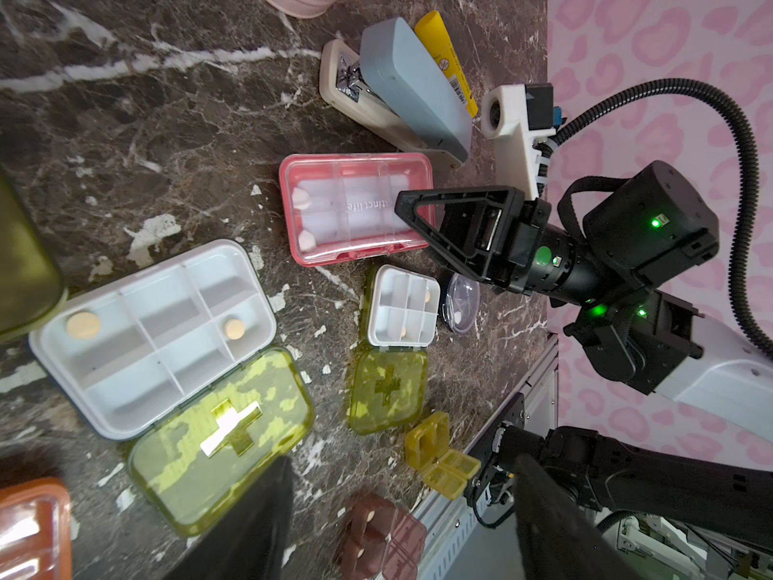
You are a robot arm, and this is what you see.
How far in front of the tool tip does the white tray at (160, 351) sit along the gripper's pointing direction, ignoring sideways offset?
About 0.067 meters.

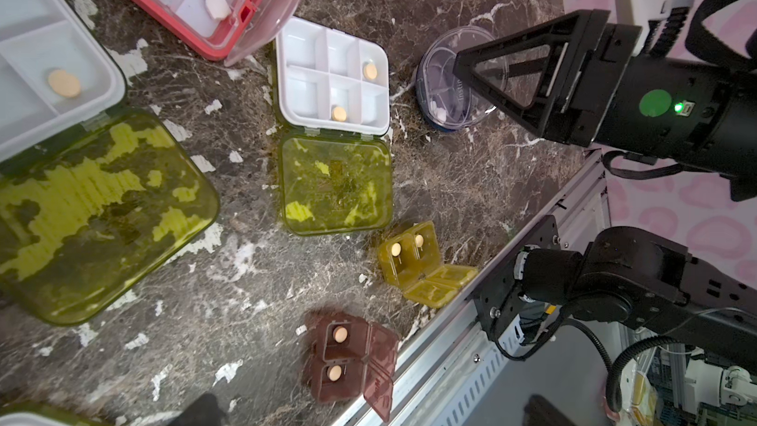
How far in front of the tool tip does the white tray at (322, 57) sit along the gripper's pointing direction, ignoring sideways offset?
About 0.188 meters.

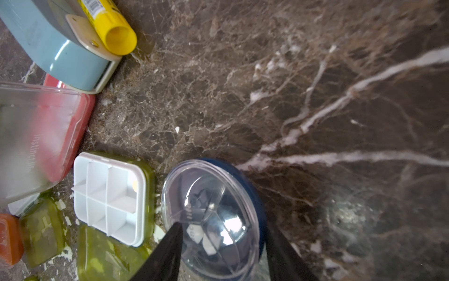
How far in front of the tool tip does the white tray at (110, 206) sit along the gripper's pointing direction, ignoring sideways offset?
About 0.032 meters.

